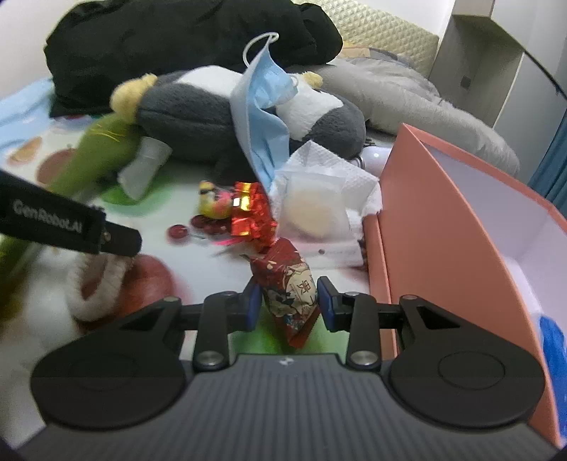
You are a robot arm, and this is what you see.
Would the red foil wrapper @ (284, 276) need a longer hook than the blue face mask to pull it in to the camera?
no

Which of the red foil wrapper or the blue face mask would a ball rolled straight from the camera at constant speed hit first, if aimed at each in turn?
the red foil wrapper

